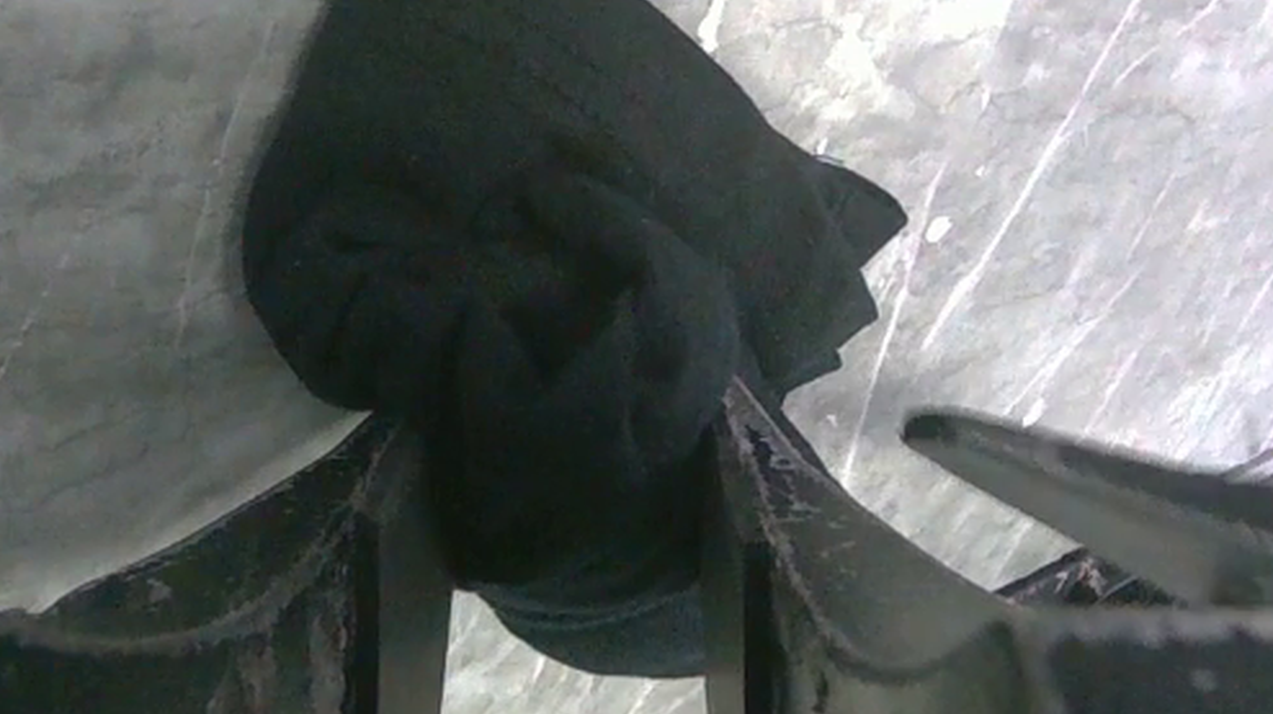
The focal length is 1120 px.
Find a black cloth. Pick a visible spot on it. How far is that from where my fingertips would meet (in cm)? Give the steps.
Where the fingertips would meet: pixel (582, 388), depth ≈ 14.9 cm
Black cloth: pixel (552, 243), depth ≈ 13.4 cm
Ahead = object depth - fingertip depth = 13.4 - 14.9 = -1.5 cm
Right of the fingertips ≈ -0.3 cm
Down from the fingertips ≈ -1.9 cm
Total distance = √(ahead² + right² + down²) = √((-1.5)² + (-0.3)² + (-1.9)²) = 2.4 cm
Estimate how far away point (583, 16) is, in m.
0.140
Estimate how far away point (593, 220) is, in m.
0.134
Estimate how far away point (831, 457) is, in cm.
25.0
